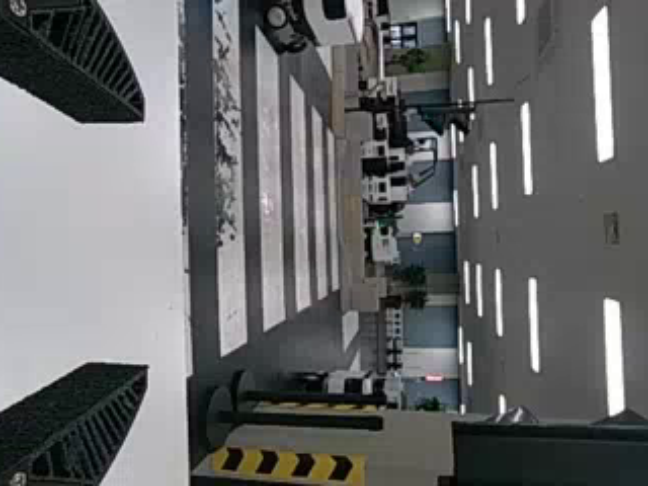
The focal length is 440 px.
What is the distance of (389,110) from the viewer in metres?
8.61

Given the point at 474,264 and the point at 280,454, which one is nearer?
the point at 280,454

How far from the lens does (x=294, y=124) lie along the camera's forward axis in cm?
416.0

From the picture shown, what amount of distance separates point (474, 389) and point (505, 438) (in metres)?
10.59

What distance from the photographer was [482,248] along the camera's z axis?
957.8cm

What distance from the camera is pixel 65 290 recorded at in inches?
15.12

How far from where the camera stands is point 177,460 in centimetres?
55.8

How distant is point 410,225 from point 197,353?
38.590 feet

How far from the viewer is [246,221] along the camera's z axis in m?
2.85

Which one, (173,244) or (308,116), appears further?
(308,116)

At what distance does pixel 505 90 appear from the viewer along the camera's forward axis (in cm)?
701.7

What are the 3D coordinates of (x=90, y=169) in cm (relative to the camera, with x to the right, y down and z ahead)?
(-22.8, -7.2, 41.9)

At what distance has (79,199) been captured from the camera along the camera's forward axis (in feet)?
1.32

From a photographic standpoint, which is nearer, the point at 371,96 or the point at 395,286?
the point at 371,96

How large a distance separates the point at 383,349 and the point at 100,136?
1328.9cm

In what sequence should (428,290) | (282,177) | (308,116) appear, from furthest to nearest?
(428,290), (308,116), (282,177)

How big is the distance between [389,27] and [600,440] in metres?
13.77

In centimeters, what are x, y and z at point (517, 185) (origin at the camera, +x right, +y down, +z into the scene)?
(288.2, -86.3, 663.1)

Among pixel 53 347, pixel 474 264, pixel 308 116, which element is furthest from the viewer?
pixel 474 264

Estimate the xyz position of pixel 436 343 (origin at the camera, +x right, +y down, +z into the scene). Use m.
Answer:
(3.366, 3.012, 13.315)

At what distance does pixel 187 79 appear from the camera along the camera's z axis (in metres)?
2.13

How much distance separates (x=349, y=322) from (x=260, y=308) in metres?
4.27

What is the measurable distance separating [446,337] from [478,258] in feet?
12.73
